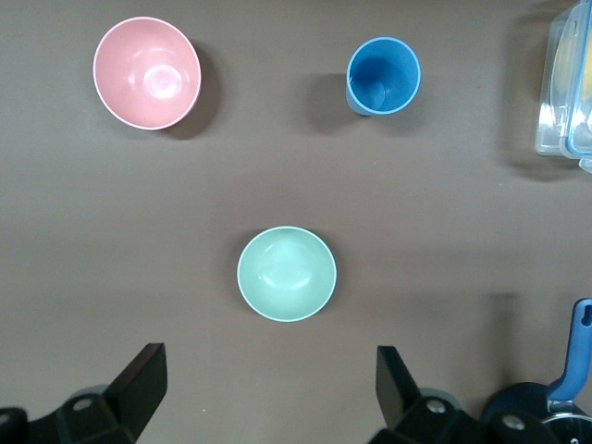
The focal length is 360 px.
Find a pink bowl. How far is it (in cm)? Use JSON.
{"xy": [146, 71], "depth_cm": 48.9}
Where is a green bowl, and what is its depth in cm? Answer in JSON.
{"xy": [287, 273], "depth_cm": 54.1}
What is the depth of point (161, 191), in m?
0.522
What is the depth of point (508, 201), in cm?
52.7
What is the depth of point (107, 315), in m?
0.551
